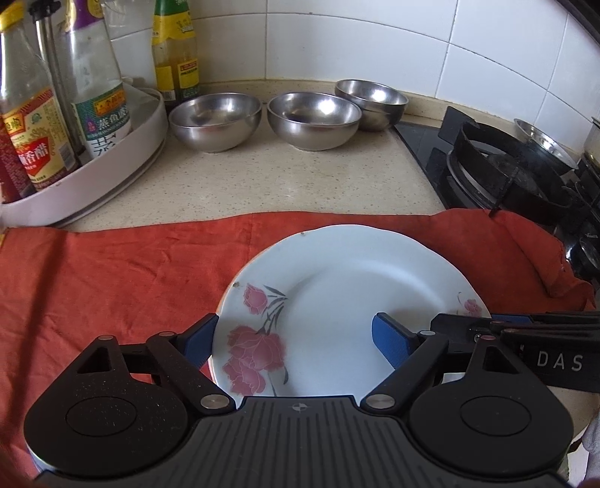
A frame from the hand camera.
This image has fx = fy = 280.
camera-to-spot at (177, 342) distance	0.100 meters
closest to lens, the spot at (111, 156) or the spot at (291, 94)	the spot at (111, 156)
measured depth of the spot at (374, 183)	0.300 meters
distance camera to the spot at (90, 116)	0.193 meters
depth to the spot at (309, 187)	0.287 meters
